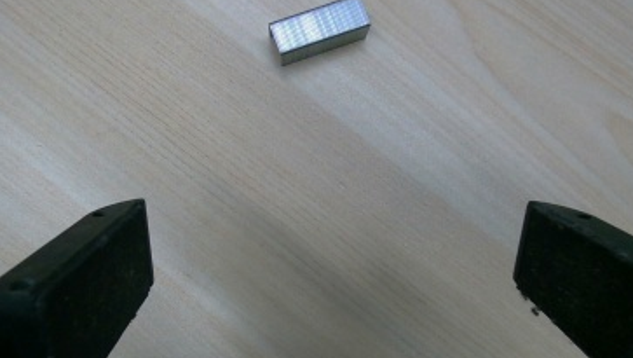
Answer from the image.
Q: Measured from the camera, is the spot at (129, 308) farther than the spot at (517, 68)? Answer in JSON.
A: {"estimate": false}
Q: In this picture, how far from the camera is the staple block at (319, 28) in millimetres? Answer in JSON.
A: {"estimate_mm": 134}
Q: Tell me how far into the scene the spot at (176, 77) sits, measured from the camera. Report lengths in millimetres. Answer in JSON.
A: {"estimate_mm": 138}
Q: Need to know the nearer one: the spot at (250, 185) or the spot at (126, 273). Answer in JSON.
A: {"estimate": "spot at (126, 273)"}
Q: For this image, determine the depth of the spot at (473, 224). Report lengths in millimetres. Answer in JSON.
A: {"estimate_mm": 139}
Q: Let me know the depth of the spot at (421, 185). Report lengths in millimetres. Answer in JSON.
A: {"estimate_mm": 139}
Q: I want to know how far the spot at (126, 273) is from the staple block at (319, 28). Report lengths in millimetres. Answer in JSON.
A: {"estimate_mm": 101}
